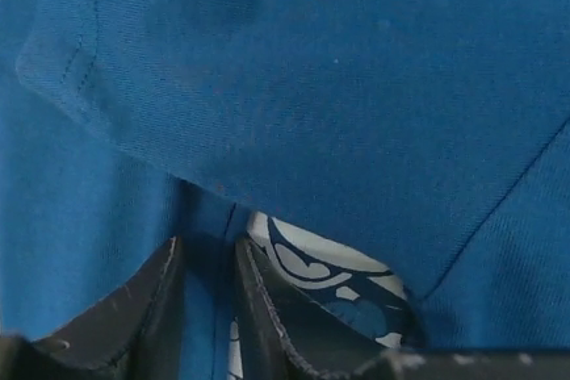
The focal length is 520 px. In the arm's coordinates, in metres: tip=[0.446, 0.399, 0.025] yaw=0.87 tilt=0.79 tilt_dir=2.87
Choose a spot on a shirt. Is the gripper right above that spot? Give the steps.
Shirt: pixel (373, 23)
Spot straight below the gripper: (213, 246)
Error right in the image ≈ 0.043 m
Error up in the image ≈ 0.061 m
Image right, in the arm's axes = (cos(yaw), sin(yaw)) = (cos(0.87), sin(0.87)) = (0.645, 0.764)
Image up, in the arm's axes = (-sin(yaw), cos(yaw)) = (-0.764, 0.645)
Move = error right * image right + error up * image up = 0.043 * (0.645, 0.764) + 0.061 * (-0.764, 0.645) = (-0.019, 0.072) m
Goal = tip + move = (0.446, 0.399) + (-0.019, 0.072) = (0.427, 0.471) m
Length of the move = sqrt((-0.019)^2 + 0.072^2) = 0.074 m
Lined up (within 0.02 m)? 0.074 >= 0.02, so no
